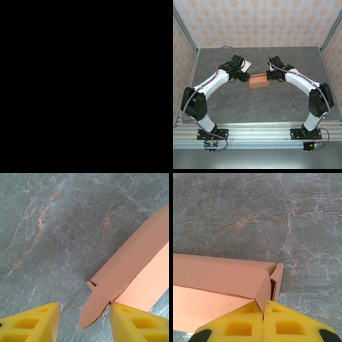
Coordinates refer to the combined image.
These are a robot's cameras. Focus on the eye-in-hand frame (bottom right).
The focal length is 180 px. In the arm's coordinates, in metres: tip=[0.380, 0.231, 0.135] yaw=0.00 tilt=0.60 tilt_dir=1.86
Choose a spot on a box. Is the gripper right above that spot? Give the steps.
Box: pixel (186, 280)
Spot straight below the gripper: (283, 284)
Offset right in the image ≈ -0.048 m
Offset up in the image ≈ 0.014 m
Image right, in the arm's axes = (cos(yaw), sin(yaw)) = (cos(0.00), sin(0.00)) = (1.000, 0.000)
Image up, in the arm's axes = (-sin(yaw), cos(yaw)) = (0.000, 1.000)
Move = offset right × image right + offset up × image up = -0.048 × (1.000, 0.000) + 0.014 × (0.000, 1.000) = (-0.048, 0.014) m
Target = tip + move = (0.380, 0.231) + (-0.048, 0.014) = (0.332, 0.245) m
Distance to move = √((-0.048)² + 0.014²) = 0.050 m
Lined up (within 0.02 m)? 0.050 ≥ 0.02, so no
